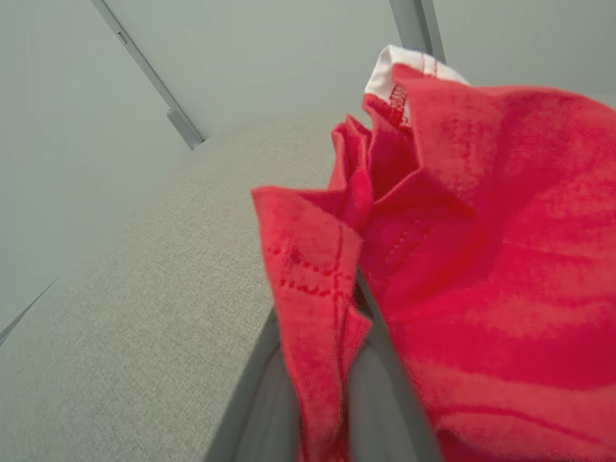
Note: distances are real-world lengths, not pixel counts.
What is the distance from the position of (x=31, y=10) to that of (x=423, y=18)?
0.892 m

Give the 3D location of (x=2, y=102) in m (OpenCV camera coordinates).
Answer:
(-0.715, -0.303, 0.871)

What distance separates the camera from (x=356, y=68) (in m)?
0.677

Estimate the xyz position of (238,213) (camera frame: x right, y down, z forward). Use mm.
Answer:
(-55, -14, 304)

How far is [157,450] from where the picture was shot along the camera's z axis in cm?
19.0

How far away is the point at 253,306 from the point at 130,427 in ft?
0.316

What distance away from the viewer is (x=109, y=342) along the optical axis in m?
0.279

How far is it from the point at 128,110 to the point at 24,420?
95.8 cm

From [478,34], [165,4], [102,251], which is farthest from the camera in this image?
[165,4]

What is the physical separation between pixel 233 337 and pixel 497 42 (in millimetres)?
536

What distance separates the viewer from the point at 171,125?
1.155 m

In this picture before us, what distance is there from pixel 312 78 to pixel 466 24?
0.314 metres

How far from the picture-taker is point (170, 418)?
19.9cm

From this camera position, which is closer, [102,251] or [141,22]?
[102,251]

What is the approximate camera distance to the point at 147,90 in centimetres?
108.2

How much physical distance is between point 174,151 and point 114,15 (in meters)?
0.386

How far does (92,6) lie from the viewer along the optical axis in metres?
0.935

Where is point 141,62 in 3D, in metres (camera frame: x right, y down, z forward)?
(-0.459, -0.464, 1.041)

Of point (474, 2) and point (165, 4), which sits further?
point (165, 4)

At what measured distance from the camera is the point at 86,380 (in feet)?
0.875

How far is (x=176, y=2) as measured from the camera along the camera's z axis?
2.626 feet

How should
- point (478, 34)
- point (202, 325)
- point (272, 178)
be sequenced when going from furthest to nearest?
1. point (478, 34)
2. point (272, 178)
3. point (202, 325)

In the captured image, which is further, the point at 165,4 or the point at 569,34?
the point at 165,4
